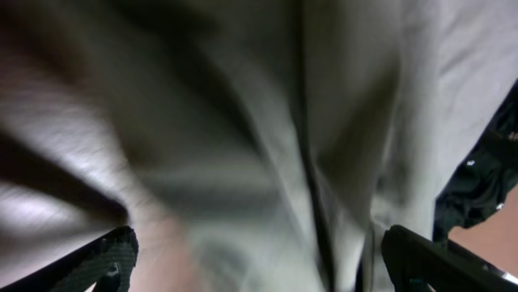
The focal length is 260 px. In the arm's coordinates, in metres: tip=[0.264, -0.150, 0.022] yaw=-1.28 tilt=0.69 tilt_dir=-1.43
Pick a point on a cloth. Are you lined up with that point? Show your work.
Cloth: at (301, 109)
Spot straight below the gripper: (209, 188)
Gap right in the image ≈ 0.054 m
Gap up in the image ≈ 0.024 m
Image right, in the arm's axes = (cos(yaw), sin(yaw)) = (cos(-1.28), sin(-1.28)) = (0.287, -0.958)
Image up, in the arm's axes = (-sin(yaw), cos(yaw)) = (0.958, 0.287)
Move = gap right * image right + gap up * image up = 0.054 * (0.287, -0.958) + 0.024 * (0.958, 0.287) = (0.038, -0.045) m
Target = tip + move = (0.264, -0.150) + (0.038, -0.045) = (0.302, -0.195) m
Length of the move = sqrt(0.038^2 + (-0.045)^2) = 0.059 m
Lined up (within 0.02 m)? 0.059 >= 0.02, so no
